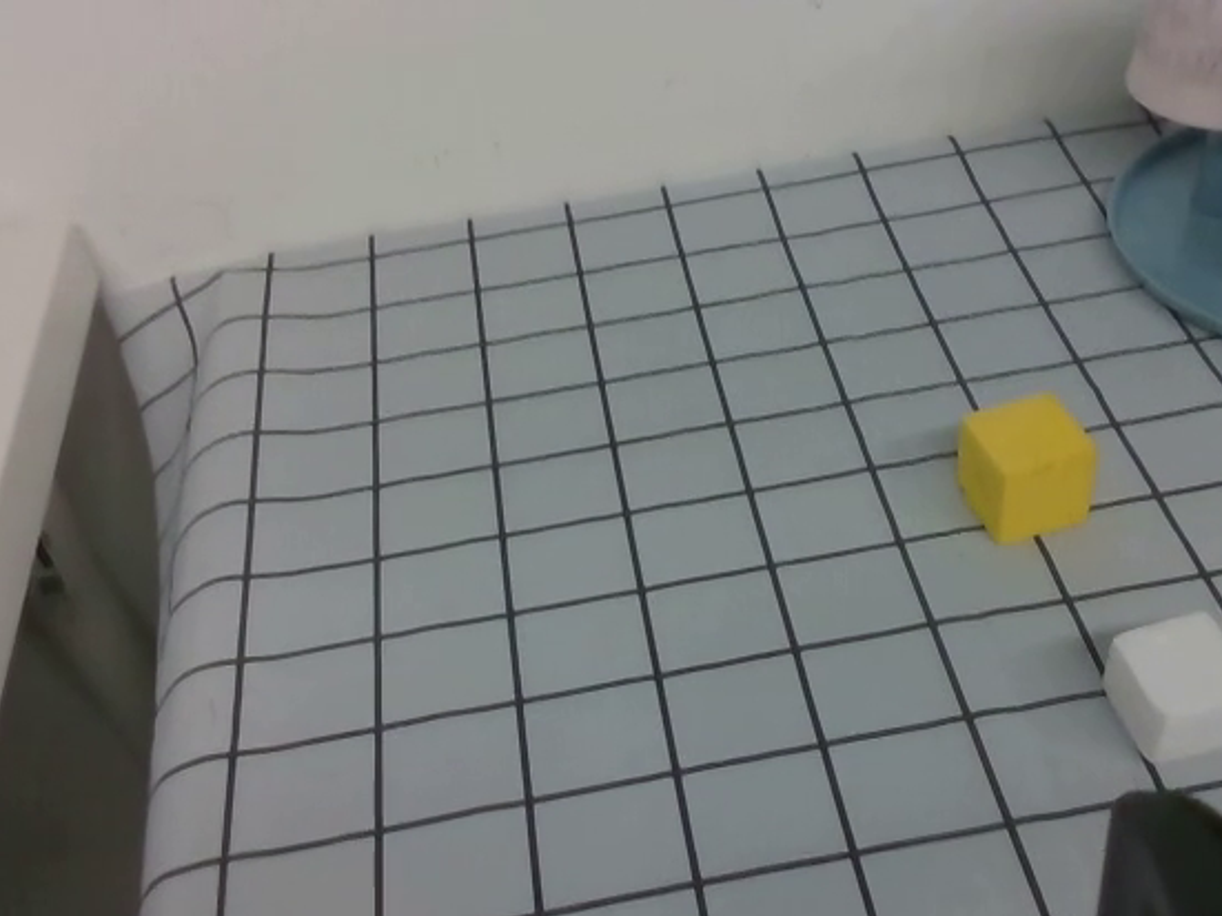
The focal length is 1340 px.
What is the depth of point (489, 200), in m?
0.679
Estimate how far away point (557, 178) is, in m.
0.677
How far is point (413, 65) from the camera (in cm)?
62.5
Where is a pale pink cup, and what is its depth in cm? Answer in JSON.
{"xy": [1216, 65], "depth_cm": 54.8}
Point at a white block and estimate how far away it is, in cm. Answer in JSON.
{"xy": [1183, 693], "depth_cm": 41.1}
